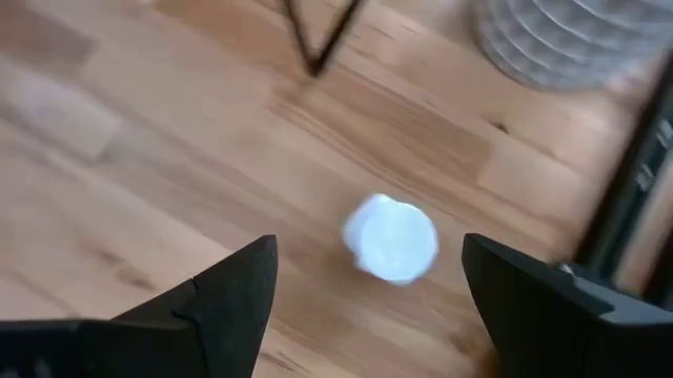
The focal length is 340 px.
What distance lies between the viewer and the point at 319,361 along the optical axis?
23.9 centimetres

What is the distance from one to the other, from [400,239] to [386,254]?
0.010 meters

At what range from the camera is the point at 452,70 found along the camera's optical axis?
0.837ft

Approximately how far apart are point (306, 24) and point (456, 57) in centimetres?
11.7

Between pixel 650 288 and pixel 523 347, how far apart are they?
0.251 meters

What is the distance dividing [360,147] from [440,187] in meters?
0.065

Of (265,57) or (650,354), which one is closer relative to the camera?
(650,354)

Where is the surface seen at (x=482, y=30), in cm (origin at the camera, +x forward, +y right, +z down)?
(25.5, 10.4, -12.0)

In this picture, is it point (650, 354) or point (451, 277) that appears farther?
point (451, 277)

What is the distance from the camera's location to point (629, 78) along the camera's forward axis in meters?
0.265

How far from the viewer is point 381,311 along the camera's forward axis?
241mm

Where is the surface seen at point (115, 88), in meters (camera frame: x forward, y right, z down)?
(0.259, -0.176, -0.077)

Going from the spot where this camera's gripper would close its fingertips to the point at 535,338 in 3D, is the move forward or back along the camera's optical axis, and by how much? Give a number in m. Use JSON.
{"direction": "back", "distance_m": 0.037}

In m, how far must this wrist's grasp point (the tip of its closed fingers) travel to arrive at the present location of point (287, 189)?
0.151

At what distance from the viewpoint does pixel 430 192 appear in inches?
9.78

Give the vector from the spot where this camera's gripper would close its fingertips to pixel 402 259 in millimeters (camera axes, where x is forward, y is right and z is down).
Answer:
(60, 18, 17)

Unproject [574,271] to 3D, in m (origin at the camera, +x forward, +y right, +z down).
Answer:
(0.227, 0.155, 0.055)

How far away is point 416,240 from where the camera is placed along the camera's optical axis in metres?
0.170

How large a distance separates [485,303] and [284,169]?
0.604 ft

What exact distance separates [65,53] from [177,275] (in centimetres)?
19.6

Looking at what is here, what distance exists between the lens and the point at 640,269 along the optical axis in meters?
0.247

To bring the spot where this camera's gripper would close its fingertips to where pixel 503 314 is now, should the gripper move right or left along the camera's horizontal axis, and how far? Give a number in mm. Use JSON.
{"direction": "right", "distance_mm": 29}

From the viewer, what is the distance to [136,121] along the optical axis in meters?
0.256

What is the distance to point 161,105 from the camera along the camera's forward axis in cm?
25.7
